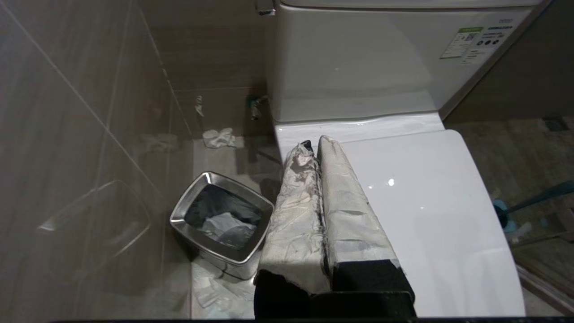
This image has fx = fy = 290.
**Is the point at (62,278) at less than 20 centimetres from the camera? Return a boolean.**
false

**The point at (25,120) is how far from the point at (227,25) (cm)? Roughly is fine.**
54 centimetres

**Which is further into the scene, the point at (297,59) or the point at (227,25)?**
the point at (227,25)

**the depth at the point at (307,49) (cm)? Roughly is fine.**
47 centimetres

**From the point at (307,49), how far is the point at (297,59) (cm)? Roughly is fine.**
3 centimetres

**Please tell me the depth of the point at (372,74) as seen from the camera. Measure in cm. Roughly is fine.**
55 centimetres

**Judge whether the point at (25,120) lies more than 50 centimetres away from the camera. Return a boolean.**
false

